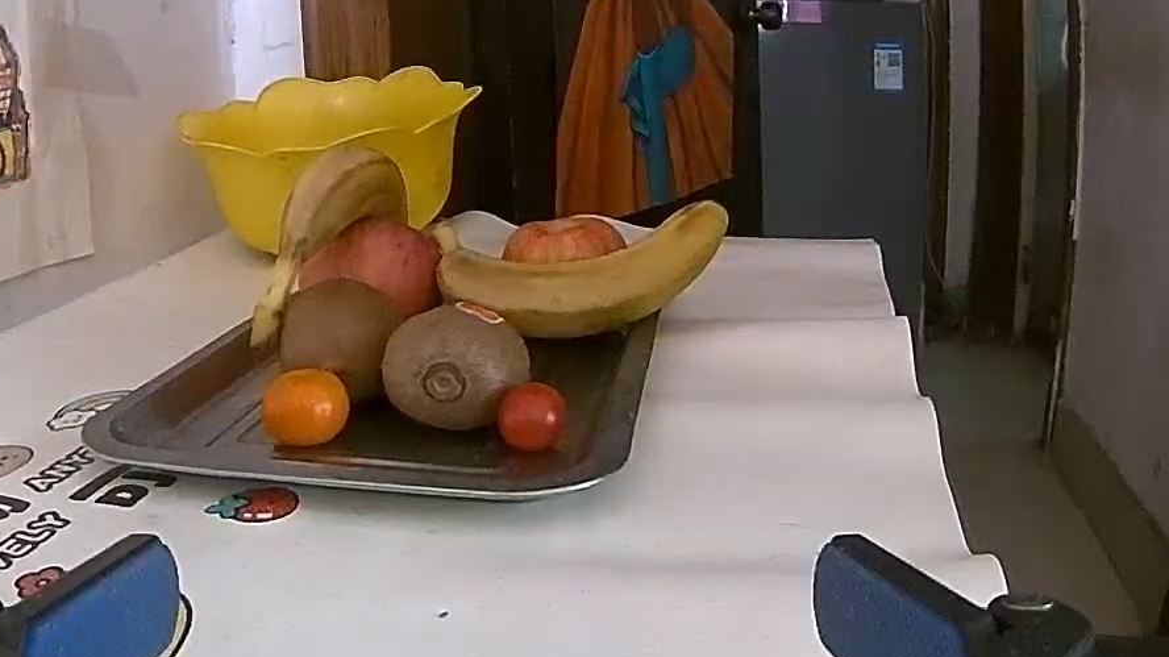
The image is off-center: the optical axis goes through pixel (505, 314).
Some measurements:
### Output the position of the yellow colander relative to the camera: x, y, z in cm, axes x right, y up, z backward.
(-15.1, 8.8, -63.0)

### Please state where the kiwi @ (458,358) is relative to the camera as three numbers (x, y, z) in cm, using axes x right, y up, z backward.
(-1.2, -1.8, -36.6)

